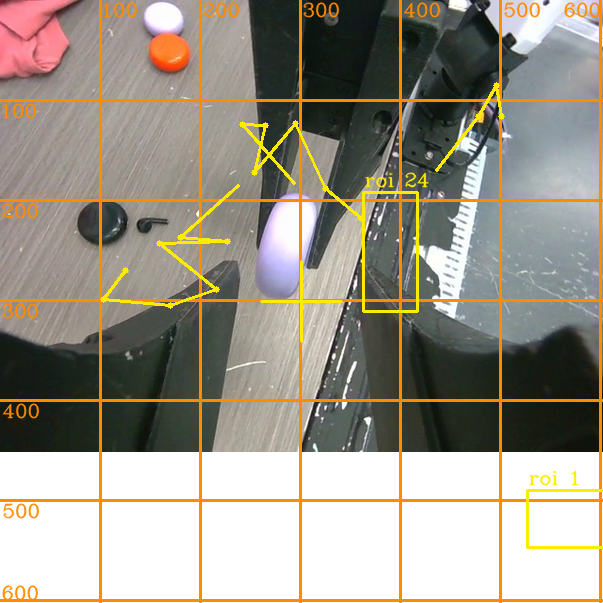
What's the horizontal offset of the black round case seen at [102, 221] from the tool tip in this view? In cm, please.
Estimate: 20.6 centimetres left.
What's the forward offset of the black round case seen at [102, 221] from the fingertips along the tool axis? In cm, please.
I'd say 16.5 centimetres.
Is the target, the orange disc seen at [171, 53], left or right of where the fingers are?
Easy: left.
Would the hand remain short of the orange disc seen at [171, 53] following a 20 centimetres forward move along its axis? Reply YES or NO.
YES.
